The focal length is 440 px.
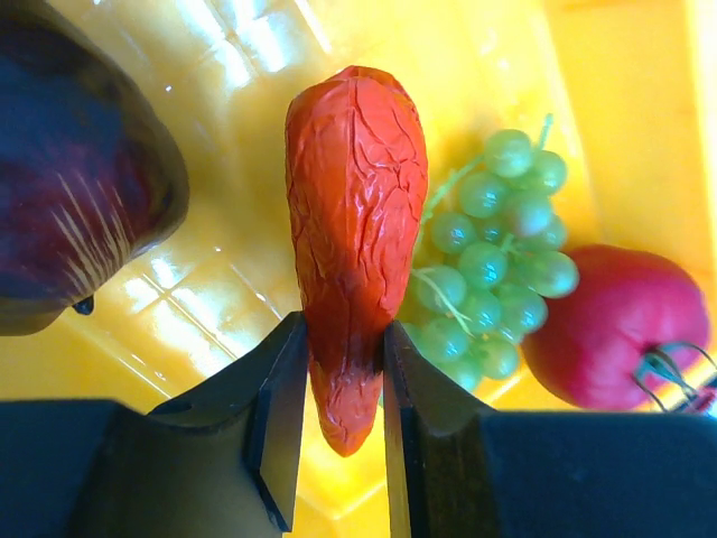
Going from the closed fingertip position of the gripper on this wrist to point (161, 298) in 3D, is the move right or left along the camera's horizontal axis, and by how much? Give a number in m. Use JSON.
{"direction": "left", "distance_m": 0.071}

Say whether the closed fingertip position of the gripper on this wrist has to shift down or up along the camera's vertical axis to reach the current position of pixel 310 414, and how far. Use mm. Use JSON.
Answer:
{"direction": "down", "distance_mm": 50}

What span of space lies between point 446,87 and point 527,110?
40 mm

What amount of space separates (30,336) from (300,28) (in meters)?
0.14

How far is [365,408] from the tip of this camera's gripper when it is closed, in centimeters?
2.8

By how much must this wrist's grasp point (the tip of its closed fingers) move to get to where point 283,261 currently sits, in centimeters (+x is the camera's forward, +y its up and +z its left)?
(3.1, 2.4, 2.5)

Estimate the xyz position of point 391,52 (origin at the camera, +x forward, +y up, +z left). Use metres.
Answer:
(0.161, 0.082, -0.011)

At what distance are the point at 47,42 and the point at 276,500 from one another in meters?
0.10

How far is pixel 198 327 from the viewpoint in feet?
0.59

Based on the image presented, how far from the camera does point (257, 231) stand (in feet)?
0.56

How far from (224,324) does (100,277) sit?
85 millimetres

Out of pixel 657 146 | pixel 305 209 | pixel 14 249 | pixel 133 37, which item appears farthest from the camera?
pixel 657 146

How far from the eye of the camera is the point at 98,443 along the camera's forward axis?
34mm

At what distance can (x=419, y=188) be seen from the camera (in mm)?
113

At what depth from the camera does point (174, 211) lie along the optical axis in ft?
0.39

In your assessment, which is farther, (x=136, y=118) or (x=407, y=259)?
(x=407, y=259)

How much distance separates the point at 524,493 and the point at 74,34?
4.76 inches

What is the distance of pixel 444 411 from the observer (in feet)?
0.24

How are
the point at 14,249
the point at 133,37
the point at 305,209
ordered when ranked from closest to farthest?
the point at 14,249 < the point at 305,209 < the point at 133,37

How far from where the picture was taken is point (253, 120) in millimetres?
155

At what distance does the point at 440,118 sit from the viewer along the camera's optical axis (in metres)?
0.18

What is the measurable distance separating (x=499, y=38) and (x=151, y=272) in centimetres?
16.2

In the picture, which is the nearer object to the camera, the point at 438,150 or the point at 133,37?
the point at 133,37

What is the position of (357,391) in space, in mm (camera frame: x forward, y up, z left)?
(142, -38, 1)

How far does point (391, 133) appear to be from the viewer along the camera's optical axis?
0.335 ft

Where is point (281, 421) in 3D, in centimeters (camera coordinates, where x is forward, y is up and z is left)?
(9.0, -3.1, 1.6)

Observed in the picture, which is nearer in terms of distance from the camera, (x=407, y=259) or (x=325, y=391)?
(x=407, y=259)
